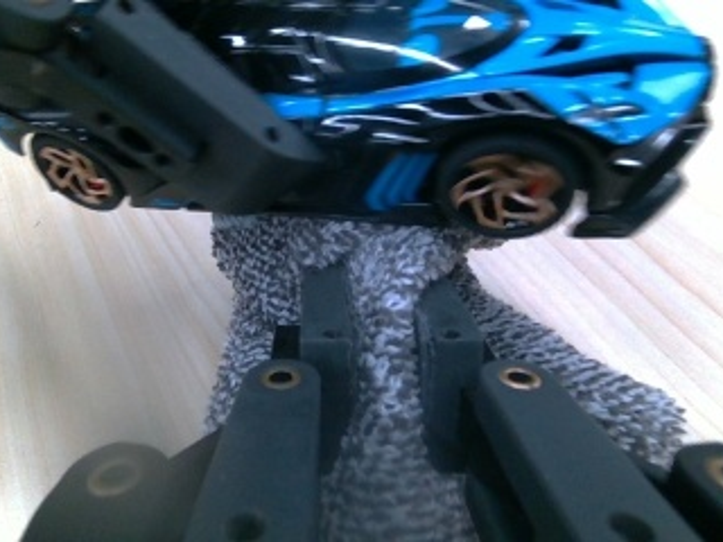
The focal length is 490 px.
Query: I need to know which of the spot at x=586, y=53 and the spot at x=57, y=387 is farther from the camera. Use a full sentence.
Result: In this photo, of the spot at x=586, y=53 and the spot at x=57, y=387, the more distant one is the spot at x=57, y=387.
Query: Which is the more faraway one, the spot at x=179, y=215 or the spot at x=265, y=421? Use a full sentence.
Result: Comparing the spot at x=179, y=215 with the spot at x=265, y=421, the object at greater depth is the spot at x=179, y=215.
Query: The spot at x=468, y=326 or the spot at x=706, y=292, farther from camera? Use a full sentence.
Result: Between the spot at x=468, y=326 and the spot at x=706, y=292, the greater distance from the camera belongs to the spot at x=706, y=292.
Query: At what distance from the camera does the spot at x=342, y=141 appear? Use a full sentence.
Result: By my estimate, the spot at x=342, y=141 is 8.1 cm from the camera.
